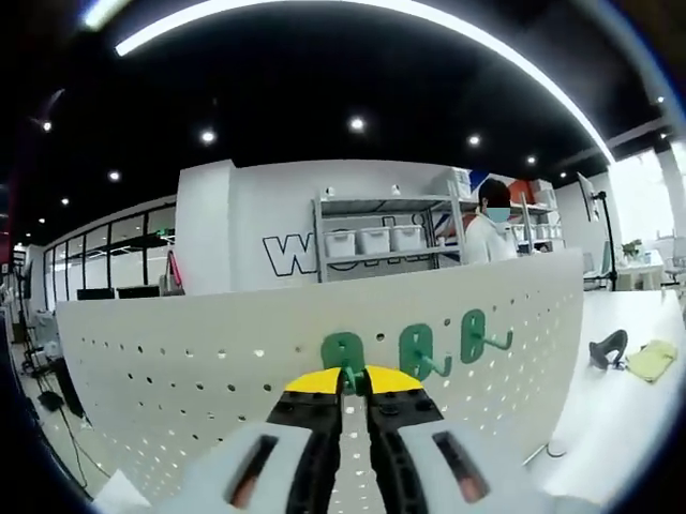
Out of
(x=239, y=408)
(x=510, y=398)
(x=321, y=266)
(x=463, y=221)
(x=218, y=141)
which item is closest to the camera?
(x=239, y=408)

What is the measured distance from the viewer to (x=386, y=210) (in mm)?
2595

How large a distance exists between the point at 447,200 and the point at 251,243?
2.294m

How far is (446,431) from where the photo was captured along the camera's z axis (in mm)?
46

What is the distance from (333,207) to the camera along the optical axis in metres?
2.182

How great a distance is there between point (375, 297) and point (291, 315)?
5.3 cm

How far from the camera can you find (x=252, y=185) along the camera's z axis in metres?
2.491

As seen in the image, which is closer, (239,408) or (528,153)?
(239,408)

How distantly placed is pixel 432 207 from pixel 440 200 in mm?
294

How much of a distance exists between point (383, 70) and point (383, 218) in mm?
1774

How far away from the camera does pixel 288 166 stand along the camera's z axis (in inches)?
102.31

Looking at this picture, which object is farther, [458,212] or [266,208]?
[266,208]

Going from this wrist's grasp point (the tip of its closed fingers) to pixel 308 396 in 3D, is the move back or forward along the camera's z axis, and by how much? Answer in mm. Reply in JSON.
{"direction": "back", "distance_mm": 44}

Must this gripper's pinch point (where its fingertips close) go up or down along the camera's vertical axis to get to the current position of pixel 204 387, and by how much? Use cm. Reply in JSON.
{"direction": "down", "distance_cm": 3.5}

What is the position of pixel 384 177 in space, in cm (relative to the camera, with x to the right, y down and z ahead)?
(47.2, -112.3, 282.7)

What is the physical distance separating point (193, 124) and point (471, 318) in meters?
2.999

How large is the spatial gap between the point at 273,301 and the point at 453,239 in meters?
2.757

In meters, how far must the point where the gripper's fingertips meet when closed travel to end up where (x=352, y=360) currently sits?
0.015

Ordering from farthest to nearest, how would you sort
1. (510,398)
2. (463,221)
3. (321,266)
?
1. (463,221)
2. (321,266)
3. (510,398)

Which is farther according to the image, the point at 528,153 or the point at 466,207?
the point at 528,153

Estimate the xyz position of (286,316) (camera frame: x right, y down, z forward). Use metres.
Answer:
(-0.037, 0.032, 0.128)

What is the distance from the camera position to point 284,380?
0.410 feet

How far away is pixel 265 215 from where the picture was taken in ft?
8.176

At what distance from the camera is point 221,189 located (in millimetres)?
2146

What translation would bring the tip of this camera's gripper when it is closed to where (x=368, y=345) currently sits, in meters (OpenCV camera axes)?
(0.015, 0.002, 0.011)

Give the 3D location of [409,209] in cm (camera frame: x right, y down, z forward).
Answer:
(75.9, -65.2, 267.7)

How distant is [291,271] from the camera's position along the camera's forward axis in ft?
8.220
